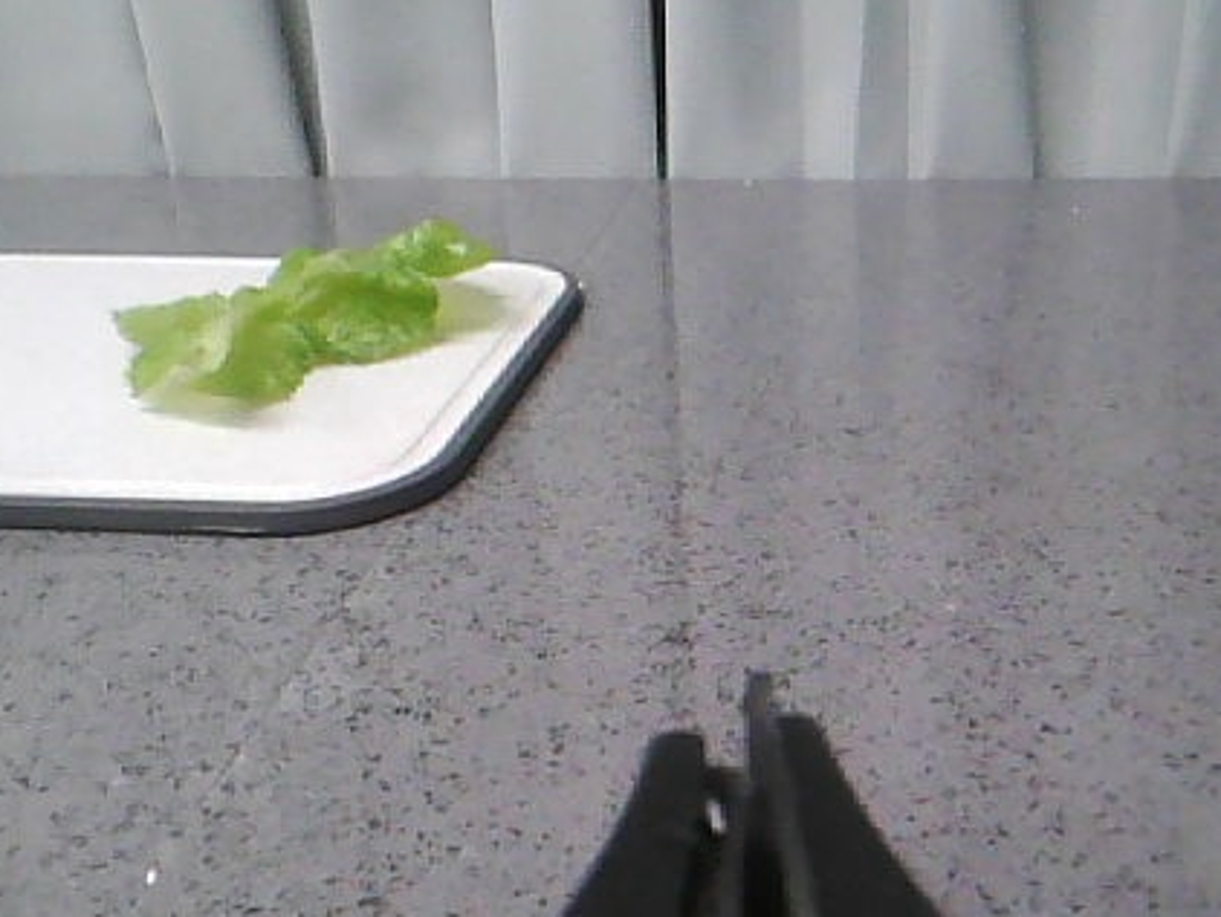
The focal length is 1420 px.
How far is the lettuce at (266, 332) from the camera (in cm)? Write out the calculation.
Actual span ≈ 13.7 cm
Edges: (128, 379), (492, 256)
Span in the image = √((492 − 128)² + (379 − 256)²) = 384 px
Depth = focal length × actual span ÷ span in the image = 1420 × 13.7 ÷ 384 = 50.7 cm
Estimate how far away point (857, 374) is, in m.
0.494
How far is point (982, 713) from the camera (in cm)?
30.3
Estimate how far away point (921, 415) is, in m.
0.459
